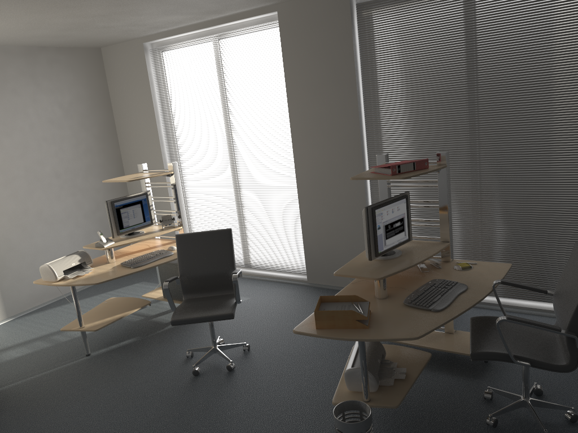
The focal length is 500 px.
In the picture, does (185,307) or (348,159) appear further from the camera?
(348,159)

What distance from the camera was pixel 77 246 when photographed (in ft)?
20.8

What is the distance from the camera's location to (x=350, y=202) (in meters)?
5.10

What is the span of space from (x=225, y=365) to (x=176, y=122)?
10.8 ft

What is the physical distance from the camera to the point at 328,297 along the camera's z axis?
123 inches

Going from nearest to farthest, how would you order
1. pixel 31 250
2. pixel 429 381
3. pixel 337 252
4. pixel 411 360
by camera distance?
pixel 411 360
pixel 429 381
pixel 337 252
pixel 31 250

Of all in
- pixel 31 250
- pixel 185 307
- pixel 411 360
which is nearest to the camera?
pixel 411 360

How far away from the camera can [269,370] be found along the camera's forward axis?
396 cm

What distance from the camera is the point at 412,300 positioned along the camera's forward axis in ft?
10.2

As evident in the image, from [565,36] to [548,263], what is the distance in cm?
184

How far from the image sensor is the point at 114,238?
5.09m

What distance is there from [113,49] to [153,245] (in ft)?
9.29

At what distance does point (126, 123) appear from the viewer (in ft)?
21.8

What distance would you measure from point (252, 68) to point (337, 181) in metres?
1.64

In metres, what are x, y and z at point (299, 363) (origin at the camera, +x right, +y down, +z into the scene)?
(0.08, 1.18, 4.01)

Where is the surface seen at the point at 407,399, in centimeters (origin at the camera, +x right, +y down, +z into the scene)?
(80, 124, 339)

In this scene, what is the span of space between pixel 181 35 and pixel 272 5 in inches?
55.4

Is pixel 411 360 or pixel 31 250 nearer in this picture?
pixel 411 360

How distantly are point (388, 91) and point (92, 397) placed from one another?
11.9ft

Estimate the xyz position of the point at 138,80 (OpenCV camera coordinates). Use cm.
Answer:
(-191, -171, 632)

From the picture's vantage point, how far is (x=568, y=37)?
3795mm

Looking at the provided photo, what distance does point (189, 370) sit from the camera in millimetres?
4100

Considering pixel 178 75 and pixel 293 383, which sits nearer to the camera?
pixel 293 383
